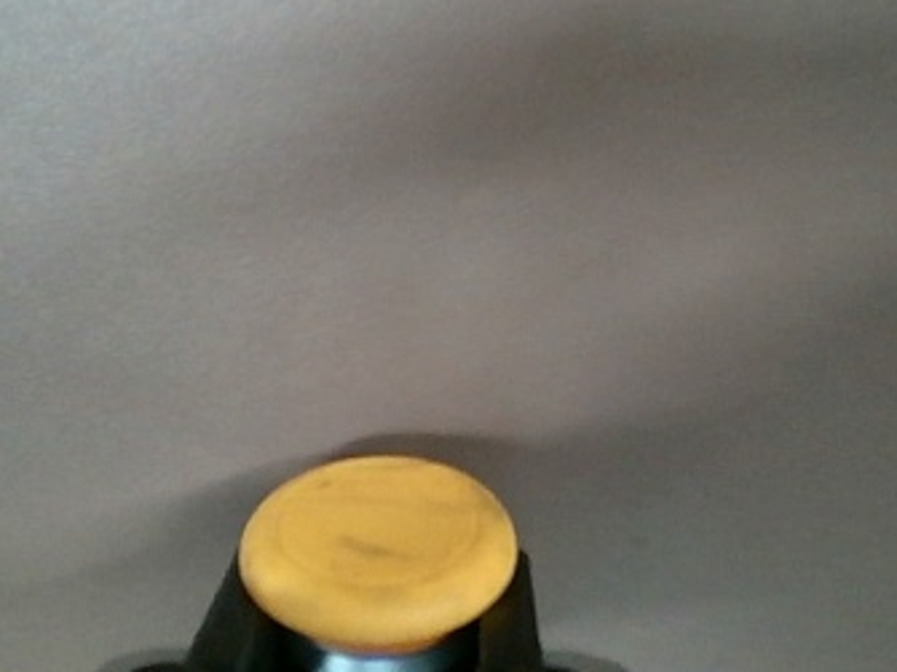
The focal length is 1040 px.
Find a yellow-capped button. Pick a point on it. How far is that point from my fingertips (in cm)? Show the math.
Where the fingertips would meet: at (388, 614), depth ≈ 16.4 cm
Yellow-capped button: at (376, 552), depth ≈ 13.9 cm
Forward = object depth - fingertip depth = 13.9 - 16.4 = -2.5 cm
Right of the fingertips ≈ 0.0 cm
Down from the fingertips ≈ -1.7 cm
Total distance = sqrt(forward^2 + right^2 + down^2) = sqrt((-2.5)^2 + 0.0^2 + (-1.7)^2) = 3.0 cm
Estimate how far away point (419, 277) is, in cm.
16.4
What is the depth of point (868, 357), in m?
0.165
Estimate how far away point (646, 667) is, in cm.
18.2
